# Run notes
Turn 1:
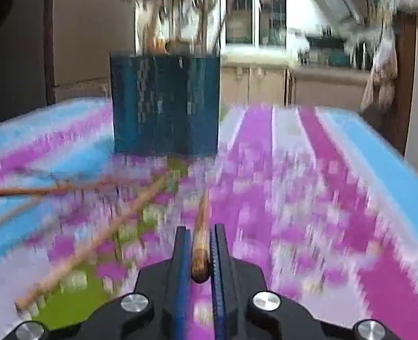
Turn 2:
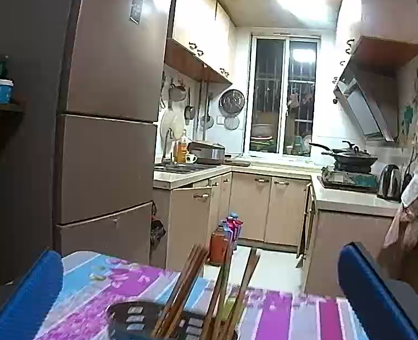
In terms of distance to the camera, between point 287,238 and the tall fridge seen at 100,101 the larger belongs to point 287,238.
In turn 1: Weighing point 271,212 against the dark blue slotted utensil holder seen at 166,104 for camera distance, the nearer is point 271,212.
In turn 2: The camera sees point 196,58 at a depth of 250.4 centimetres.
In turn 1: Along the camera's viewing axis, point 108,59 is 125.4 centimetres out.
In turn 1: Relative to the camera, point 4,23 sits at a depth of 99.3 centimetres.
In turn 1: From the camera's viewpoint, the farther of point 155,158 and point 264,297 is point 155,158.
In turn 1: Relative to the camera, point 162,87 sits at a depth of 40.3 centimetres.
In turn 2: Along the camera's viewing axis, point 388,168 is 180.3 centimetres out.
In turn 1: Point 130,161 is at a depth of 42.5 centimetres.
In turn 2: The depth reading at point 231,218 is 311.6 centimetres.
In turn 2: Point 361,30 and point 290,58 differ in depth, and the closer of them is point 361,30.
